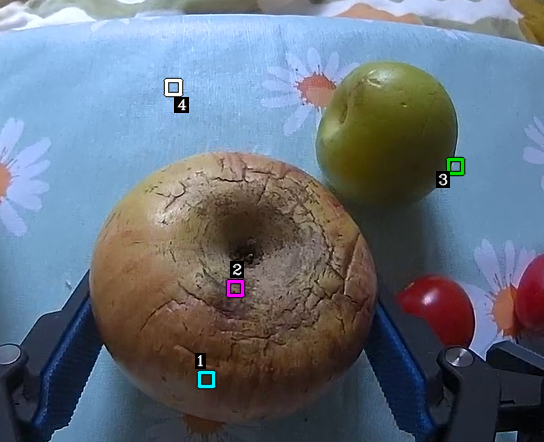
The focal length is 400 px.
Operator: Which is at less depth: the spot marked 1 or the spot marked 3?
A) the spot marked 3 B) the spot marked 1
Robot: B
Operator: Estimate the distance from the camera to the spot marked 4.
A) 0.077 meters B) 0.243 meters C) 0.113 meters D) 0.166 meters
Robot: D
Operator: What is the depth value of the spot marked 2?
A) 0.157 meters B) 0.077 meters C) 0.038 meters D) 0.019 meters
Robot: B
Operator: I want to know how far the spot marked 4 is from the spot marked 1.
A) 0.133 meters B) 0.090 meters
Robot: A
